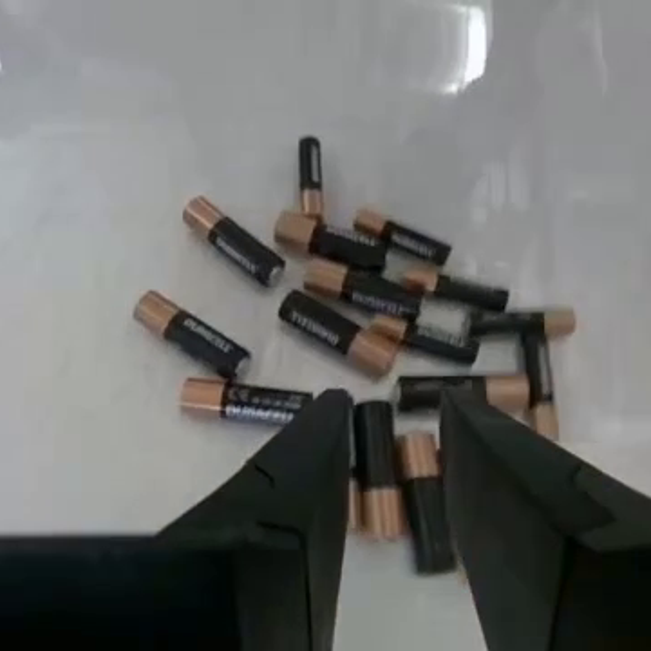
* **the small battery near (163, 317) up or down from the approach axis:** Down
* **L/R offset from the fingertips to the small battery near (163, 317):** Left by 7.8cm
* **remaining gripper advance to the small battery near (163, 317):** 11.6cm
